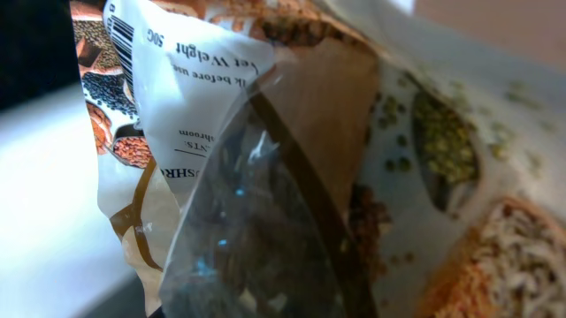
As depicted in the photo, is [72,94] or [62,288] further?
[72,94]

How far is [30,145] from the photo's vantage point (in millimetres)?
292

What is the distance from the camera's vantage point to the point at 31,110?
300 millimetres

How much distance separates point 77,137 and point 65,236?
11.4 centimetres

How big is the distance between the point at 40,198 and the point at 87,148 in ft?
0.23

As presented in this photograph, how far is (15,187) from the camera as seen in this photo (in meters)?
0.29

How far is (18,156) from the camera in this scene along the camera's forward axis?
11.30 inches

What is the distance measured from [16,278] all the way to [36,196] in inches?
3.30

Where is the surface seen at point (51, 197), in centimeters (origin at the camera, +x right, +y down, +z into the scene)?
(-26.5, 4.3, 32.2)

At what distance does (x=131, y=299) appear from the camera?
0.26m

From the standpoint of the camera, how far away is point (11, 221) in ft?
1.00

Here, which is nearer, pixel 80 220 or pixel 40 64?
pixel 40 64

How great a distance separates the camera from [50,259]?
0.996 feet

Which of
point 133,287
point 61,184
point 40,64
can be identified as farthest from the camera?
point 61,184

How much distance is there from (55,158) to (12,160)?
0.110 feet

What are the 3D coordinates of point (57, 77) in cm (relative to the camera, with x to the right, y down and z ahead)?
(-24.9, -9.0, 31.2)

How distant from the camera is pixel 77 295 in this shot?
271mm

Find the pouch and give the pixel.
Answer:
(266,177)
